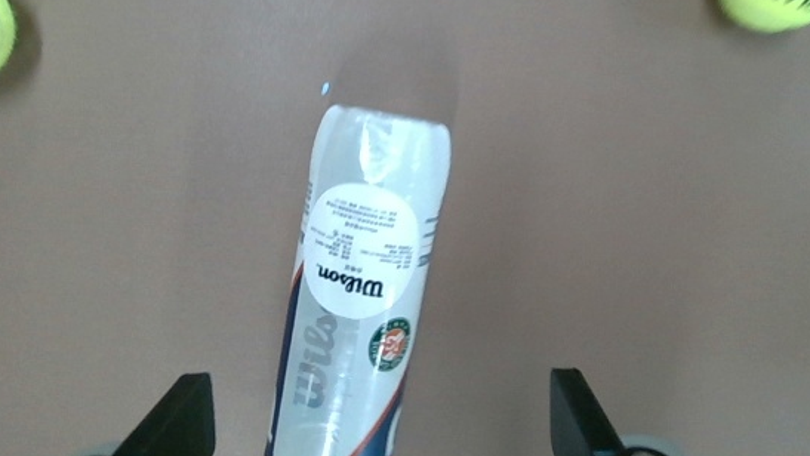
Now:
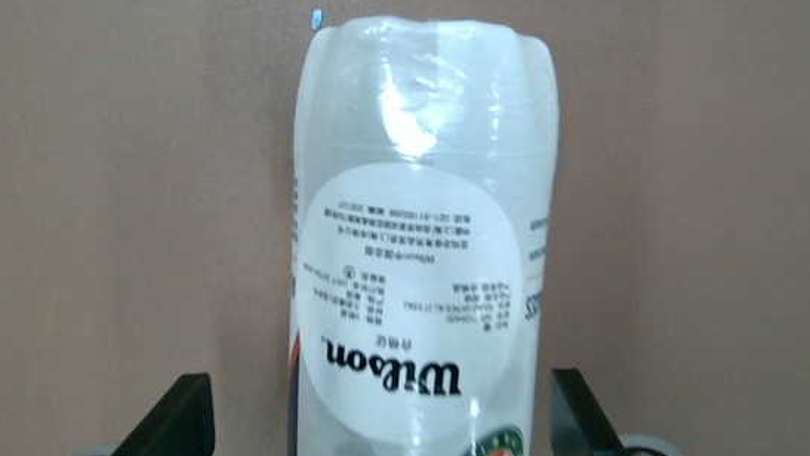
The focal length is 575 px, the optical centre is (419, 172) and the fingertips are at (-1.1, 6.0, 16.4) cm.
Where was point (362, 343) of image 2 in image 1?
[338, 267]
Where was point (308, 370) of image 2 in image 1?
[307, 280]
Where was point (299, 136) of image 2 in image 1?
[315, 161]
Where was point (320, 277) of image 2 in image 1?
[320, 234]
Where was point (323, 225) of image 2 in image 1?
[324, 209]
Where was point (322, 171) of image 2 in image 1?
[327, 183]
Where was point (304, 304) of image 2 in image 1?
[308, 246]
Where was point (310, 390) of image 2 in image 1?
[306, 289]
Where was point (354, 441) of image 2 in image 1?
[327, 316]
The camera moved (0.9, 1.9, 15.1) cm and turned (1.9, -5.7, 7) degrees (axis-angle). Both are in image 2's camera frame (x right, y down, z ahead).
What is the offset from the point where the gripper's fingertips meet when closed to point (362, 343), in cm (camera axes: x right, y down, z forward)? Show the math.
Match in image 1: (338, 267)
Lens distortion: small
With the camera's turn undone = (338, 267) rotated by (-1.9, 5.7, -7) degrees = (409, 292)
Disparity in y = 292 − 343 = -51 px
Pixels from centre = 292 − 172 = 120 px
Depth = (focal length × move down − pixels from centre × move ahead) ÷ disparity = (575 × 1.9 − 120 × 15.1) ÷ (-51) = (1092.5 − 1812) ÷ (-51) = -719.5 ÷ (-51) = 14.1 cm
Right of the camera = (x − centre x) × depth ÷ focal length = (362 − 419) × 14.1 ÷ 575 = -1.4 cm
Down from the camera = (y − centre y) × depth ÷ focal length = (343 − 172) × 14.1 ÷ 575 = 4.2 cm
From the fingertips = (right, down, depth) − fingertips = (-1.4, 4.2, 14.1) − (-1.1, 6.0, 16.4) = (-0.3, -1.8, -2.3) cm
Is that point where the fingertips would close? no
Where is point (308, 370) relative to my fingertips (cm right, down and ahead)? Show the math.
Match in image 1: (307, 280)
Lens distortion: small
With the camera's turn undone = (307, 280) rotated by (-1.9, 5.7, -7) degrees = (380, 308)
Disparity in x = 380 − 308 = 72 px
Pixels from centre = 380 − 419 = -39 px
Depth = (focal length × move right − pixels from centre × move ahead) ÷ disparity = (575 × 0.9 − (-39) × 15.1) ÷ 72 = (517.5 − (-588.9)) ÷ 72 = 1106.4 ÷ 72 = 15.4 cm
Right of the camera = (x − centre x) × depth ÷ focal length = (308 − 419) × 15.4 ÷ 575 = -3.0 cm
Down from the camera = (y − centre y) × depth ÷ focal length = (370 − 172) × 15.4 ÷ 575 = 5.3 cm
From the fingertips = (right, down, depth) − fingertips = (-3.0, 5.3, 15.4) − (-1.1, 6.0, 16.4) = (-1.9, -0.7, -1.0) cm
Is that point where the fingertips would close? yes
